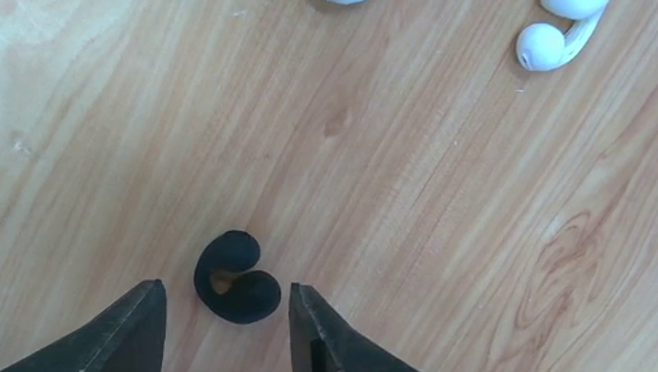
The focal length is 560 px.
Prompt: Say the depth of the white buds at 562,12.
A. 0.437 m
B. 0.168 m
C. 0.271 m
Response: B. 0.168 m

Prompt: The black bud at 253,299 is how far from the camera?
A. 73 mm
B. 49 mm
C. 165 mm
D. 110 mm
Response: C. 165 mm

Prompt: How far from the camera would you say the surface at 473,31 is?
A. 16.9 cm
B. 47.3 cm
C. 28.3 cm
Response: A. 16.9 cm

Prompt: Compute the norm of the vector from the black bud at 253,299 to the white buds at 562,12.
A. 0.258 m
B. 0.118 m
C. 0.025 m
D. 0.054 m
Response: B. 0.118 m

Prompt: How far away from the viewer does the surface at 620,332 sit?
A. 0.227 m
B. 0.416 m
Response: A. 0.227 m

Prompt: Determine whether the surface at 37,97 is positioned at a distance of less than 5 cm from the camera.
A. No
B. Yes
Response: A. No

